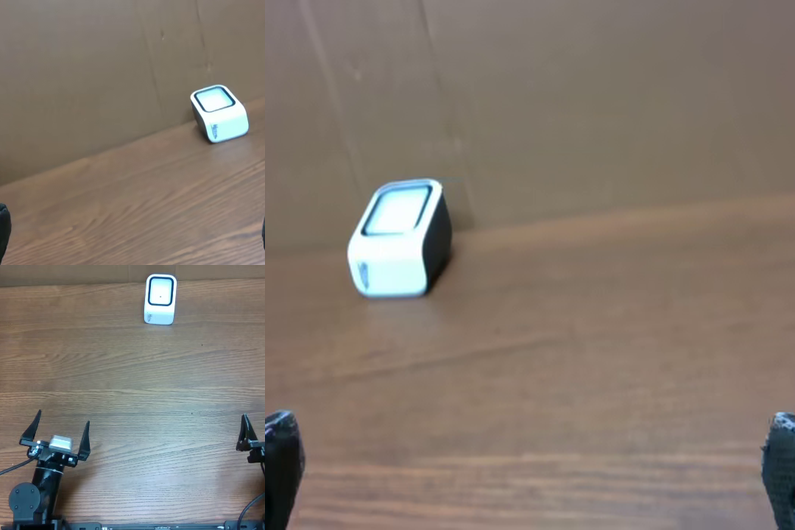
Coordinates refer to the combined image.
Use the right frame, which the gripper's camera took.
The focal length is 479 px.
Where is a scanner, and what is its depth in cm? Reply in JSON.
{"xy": [401, 240], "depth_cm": 49.8}
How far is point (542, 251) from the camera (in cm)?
55.5
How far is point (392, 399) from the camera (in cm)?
37.5
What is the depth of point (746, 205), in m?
0.563
